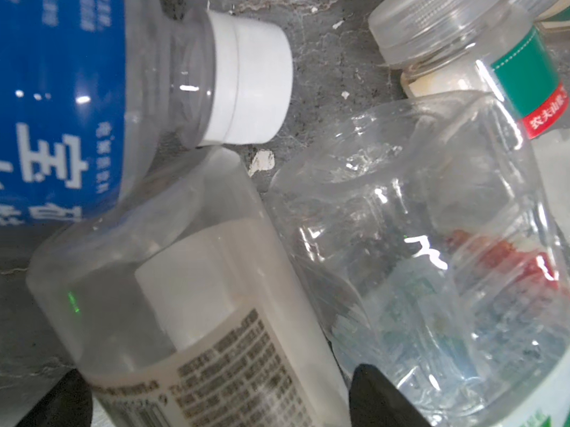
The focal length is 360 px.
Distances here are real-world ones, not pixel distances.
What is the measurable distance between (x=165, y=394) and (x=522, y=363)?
0.316ft

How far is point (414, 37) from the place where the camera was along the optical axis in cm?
12.6

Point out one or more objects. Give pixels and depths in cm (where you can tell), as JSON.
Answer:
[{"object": "white cap", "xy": [255, 81], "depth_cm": 8.2}, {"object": "beige barcode label", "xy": [186, 308]}]

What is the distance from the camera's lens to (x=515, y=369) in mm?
112

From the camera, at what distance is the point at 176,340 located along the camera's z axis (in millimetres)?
69

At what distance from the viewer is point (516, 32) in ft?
0.404

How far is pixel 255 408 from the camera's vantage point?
0.078m

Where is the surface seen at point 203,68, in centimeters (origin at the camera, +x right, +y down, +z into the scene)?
(-1.8, -3.0, 7.5)

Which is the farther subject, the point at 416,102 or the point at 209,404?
the point at 416,102

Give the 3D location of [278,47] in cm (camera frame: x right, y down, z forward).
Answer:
(-0.2, -3.7, 8.4)

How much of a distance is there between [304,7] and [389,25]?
0.032 metres

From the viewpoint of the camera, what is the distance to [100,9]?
0.051 m

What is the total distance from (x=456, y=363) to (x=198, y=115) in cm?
8.9

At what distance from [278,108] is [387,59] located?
7.0cm

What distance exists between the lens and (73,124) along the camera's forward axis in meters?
0.052

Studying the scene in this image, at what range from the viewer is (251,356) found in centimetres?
7.6

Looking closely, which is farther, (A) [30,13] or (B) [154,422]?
(B) [154,422]

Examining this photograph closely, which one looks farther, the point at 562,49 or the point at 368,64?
the point at 562,49
